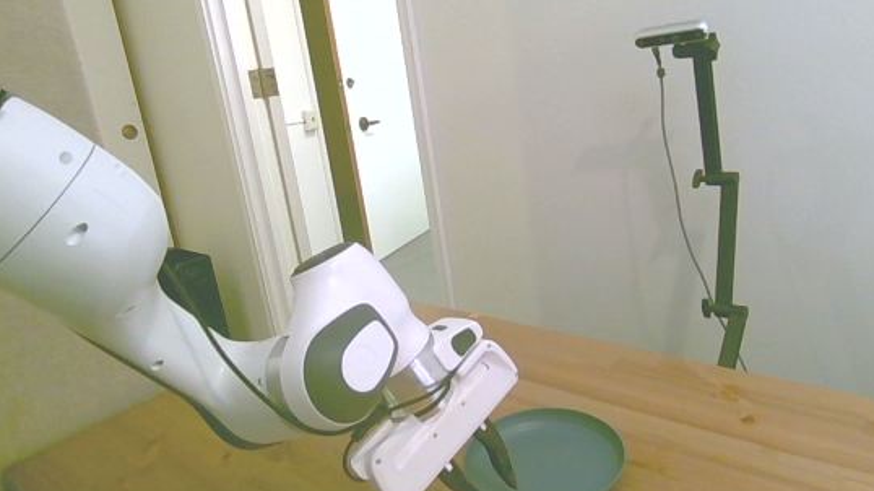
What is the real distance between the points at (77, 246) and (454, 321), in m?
0.392
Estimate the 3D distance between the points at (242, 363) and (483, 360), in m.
0.252
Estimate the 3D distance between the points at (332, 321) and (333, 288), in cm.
3.5
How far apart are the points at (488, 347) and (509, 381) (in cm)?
5.3
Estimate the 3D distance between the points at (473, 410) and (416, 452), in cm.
7.7
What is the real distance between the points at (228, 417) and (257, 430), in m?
0.031
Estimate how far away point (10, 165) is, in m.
0.374
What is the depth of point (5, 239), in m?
0.379
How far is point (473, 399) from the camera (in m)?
0.682
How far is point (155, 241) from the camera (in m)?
0.438
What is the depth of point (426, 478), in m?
0.644
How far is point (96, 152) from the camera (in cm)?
41.9
